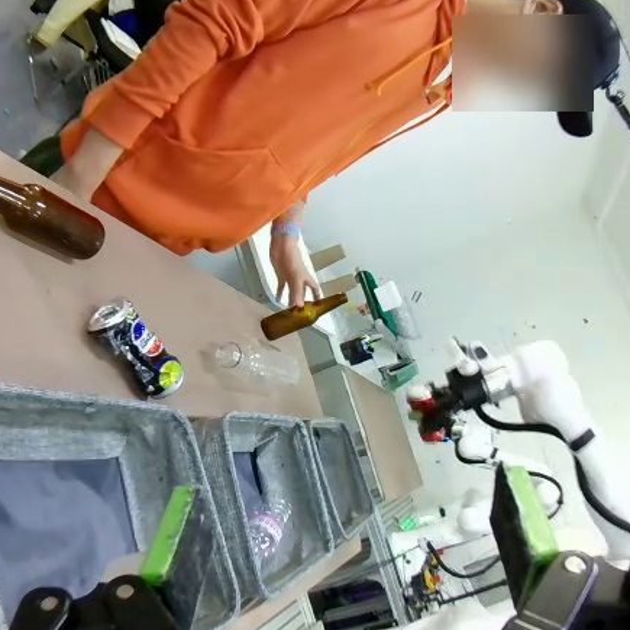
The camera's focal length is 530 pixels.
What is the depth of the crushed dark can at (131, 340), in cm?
62.5
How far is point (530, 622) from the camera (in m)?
0.072
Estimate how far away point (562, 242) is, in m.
3.657
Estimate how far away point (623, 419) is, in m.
3.183
